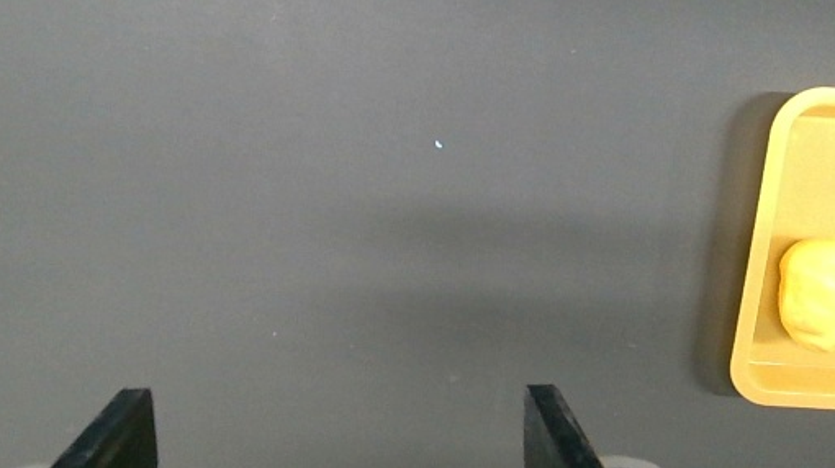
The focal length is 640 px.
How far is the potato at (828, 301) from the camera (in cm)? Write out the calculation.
True span ≈ 8.6 cm
Edge pixels: (828, 239), (828, 351)
Span in the image = 351 - 239 = 112 px
Depth = focal length * true span / span in the image = 640 * 8.6 / 112 = 49.1 cm
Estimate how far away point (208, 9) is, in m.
0.498
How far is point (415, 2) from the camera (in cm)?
49.5
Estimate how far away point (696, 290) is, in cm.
53.5
